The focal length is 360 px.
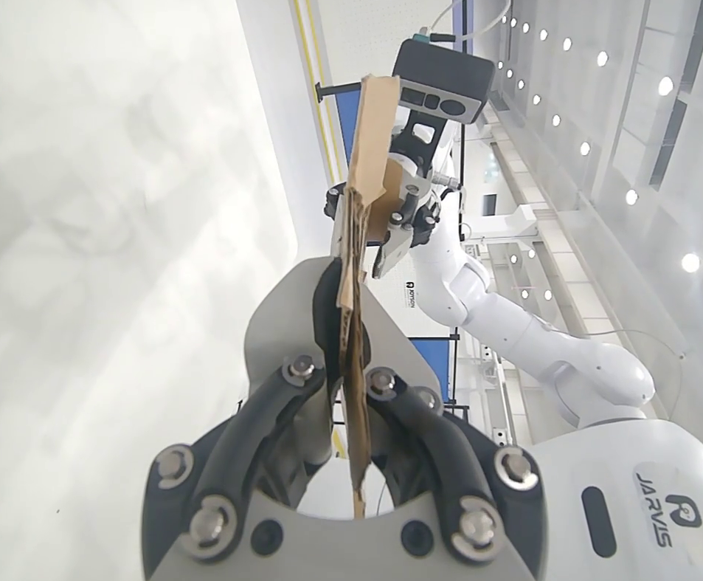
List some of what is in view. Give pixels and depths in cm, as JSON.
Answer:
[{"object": "cardboard", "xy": [355, 306], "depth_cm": 11.1}]

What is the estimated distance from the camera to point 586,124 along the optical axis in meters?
5.294

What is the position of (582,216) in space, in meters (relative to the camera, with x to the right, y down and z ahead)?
(3.669, -1.171, 5.526)

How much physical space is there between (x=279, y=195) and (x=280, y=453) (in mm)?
644

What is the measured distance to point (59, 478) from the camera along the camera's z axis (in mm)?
243

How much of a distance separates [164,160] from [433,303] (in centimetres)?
42.0

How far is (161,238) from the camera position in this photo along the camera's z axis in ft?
1.168

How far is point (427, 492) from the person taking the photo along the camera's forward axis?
0.068 meters

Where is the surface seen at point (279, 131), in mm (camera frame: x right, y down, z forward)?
(-440, -965, 2123)

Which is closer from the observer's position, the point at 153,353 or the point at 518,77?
the point at 153,353

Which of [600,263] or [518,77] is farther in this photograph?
[518,77]

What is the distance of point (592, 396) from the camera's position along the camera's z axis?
52.5 cm

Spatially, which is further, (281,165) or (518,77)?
(518,77)

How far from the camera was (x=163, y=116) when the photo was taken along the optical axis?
35.6 centimetres

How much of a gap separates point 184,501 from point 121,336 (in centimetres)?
29.8

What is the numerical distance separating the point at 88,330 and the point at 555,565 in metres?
0.498

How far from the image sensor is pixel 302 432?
89mm

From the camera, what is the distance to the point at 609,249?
5.054 m
